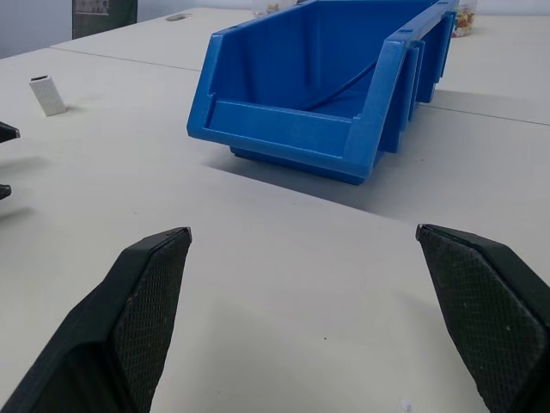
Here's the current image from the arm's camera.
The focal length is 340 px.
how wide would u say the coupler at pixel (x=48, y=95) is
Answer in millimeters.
I'd say 20 mm.
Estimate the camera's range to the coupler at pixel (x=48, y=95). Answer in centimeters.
The camera is 33.1 cm from the coupler at pixel (x=48, y=95).
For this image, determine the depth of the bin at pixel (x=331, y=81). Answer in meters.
About 0.307 m from the camera.
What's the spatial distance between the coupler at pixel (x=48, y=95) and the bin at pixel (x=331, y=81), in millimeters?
My estimate is 276 mm.
